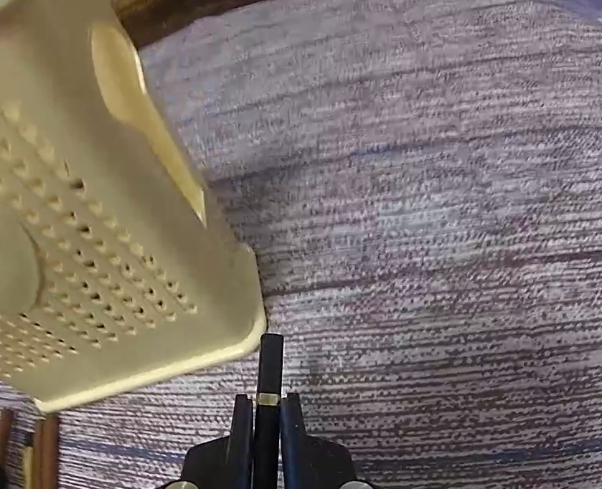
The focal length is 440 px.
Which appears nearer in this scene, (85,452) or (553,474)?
(553,474)

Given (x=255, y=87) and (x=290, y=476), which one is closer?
(x=290, y=476)

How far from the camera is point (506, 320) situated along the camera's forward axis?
0.151m

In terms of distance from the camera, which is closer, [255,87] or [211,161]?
[211,161]

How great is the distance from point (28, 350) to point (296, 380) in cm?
11.1

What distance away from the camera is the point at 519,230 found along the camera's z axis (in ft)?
0.568

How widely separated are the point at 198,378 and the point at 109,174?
4.09 inches

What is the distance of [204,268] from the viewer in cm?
14.6

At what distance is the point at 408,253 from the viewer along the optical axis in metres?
0.184

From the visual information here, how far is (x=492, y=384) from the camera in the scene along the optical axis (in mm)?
138

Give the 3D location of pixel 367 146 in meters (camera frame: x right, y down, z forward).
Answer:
(0.037, -0.054, 0.237)

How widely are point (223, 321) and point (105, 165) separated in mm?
82

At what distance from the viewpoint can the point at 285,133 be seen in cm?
27.0

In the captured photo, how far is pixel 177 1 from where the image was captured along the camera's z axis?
2.121 ft

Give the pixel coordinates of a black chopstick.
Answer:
[270, 363]

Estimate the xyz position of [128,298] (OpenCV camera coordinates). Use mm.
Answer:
(-59, 18, 143)

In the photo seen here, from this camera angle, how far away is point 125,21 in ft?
2.060

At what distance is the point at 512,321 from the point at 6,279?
6.98 inches
